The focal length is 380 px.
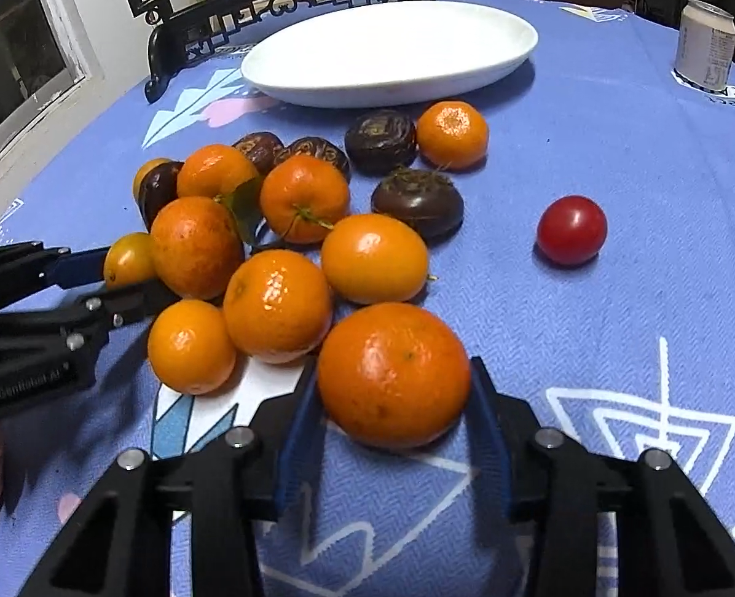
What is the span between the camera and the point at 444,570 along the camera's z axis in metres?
0.090

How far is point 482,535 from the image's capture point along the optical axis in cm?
9.5

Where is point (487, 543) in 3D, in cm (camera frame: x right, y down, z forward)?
(3.4, 7.5, 9.3)

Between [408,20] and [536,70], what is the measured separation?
0.538ft

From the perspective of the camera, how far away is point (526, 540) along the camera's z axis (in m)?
0.090

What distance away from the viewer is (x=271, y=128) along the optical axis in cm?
25.2

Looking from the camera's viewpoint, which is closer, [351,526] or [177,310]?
[351,526]

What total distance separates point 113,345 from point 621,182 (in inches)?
11.17

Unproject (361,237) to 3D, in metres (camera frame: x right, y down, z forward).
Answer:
(-0.002, -0.021, 0.132)

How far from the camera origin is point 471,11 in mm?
293

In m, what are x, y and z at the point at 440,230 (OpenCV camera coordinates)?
(0.031, -0.029, 0.155)

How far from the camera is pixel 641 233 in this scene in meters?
0.144

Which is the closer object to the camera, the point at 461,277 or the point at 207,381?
the point at 207,381

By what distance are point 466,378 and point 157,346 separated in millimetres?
108

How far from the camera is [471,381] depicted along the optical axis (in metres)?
0.104

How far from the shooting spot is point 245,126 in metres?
0.263

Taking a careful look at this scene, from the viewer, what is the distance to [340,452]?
0.394ft

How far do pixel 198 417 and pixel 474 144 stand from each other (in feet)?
0.583

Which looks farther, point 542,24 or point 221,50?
point 221,50

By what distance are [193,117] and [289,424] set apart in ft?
1.077

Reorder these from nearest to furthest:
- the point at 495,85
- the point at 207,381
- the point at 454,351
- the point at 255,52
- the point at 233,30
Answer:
the point at 454,351, the point at 207,381, the point at 495,85, the point at 255,52, the point at 233,30

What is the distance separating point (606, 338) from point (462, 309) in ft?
0.190

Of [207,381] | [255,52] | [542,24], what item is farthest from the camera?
[542,24]
